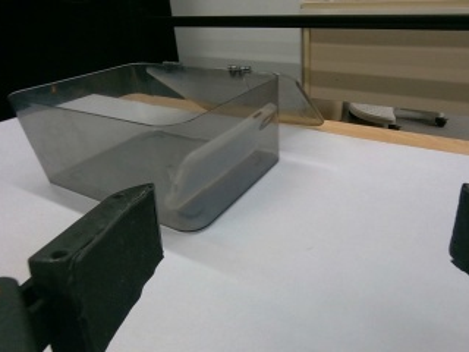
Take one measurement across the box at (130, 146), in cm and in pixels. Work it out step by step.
Actual size ≈ 25.1 cm
Edges: (32, 146), (277, 146)
Size in the image = 277 − 32 = 245 px
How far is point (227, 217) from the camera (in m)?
0.287
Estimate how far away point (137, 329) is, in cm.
19.4
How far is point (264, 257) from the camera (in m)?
0.243
